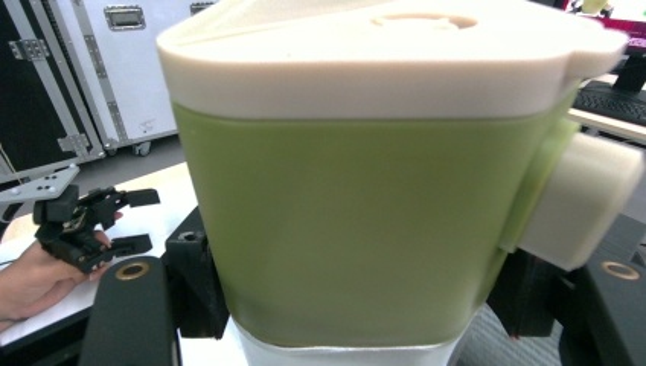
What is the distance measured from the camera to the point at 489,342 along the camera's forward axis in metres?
0.390

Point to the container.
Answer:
(351, 229)

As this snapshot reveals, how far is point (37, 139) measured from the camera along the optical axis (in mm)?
1547

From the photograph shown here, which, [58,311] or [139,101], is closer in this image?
[58,311]

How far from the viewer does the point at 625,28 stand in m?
1.043

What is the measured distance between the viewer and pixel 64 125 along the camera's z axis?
1.596 metres

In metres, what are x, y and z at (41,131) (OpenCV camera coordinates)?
(-1.321, -0.237, 1.547)

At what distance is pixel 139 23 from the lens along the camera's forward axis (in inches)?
63.41

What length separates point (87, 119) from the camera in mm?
1649

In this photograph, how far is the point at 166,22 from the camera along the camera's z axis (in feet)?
5.490

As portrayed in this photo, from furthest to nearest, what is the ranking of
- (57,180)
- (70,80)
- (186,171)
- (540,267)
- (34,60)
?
1. (70,80)
2. (34,60)
3. (186,171)
4. (57,180)
5. (540,267)

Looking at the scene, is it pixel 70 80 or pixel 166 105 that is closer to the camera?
pixel 70 80

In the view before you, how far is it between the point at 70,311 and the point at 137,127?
1672 millimetres

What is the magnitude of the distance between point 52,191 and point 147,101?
1632mm

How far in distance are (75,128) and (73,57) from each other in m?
0.342

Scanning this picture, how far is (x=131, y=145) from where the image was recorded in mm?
1944

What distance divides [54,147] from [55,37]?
0.512m

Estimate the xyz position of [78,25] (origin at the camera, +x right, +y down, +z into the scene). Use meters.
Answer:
(-1.098, -0.707, 1.479)
